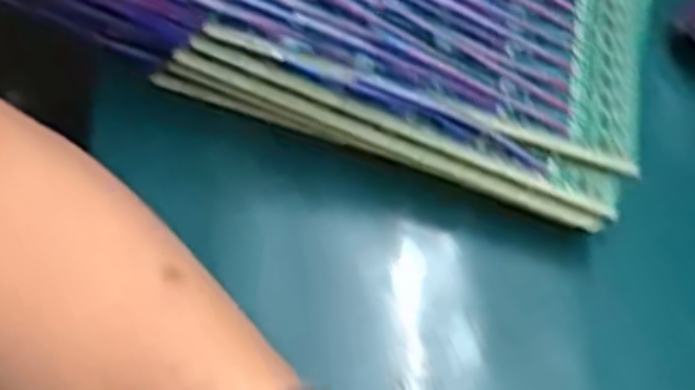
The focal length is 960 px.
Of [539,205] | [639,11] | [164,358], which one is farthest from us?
[639,11]

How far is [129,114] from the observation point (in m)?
0.456

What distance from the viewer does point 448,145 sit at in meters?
0.419

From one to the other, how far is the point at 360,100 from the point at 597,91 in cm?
11.3

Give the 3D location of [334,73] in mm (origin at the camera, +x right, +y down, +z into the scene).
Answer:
(-6, -52, 405)

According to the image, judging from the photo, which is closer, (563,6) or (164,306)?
(164,306)

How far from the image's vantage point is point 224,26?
40.0cm

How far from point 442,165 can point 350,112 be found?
0.155 ft

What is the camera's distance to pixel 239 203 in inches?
17.96

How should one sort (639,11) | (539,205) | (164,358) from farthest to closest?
(639,11)
(539,205)
(164,358)

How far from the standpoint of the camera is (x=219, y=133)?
0.452 metres

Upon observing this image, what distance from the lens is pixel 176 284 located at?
12.87 inches

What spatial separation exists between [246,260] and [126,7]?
0.132 meters

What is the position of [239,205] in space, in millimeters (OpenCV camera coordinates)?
(-51, 5, 456)

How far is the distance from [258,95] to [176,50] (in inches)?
1.65

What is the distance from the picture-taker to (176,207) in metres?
0.466

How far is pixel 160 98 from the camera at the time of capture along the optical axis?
450 millimetres

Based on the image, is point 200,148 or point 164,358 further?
point 200,148

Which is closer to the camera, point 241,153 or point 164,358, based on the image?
point 164,358

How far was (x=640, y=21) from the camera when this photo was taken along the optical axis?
0.480 meters

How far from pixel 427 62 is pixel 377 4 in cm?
3.4

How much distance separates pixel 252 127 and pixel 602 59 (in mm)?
168

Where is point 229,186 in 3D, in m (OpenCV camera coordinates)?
(-0.056, -0.004, 0.456)
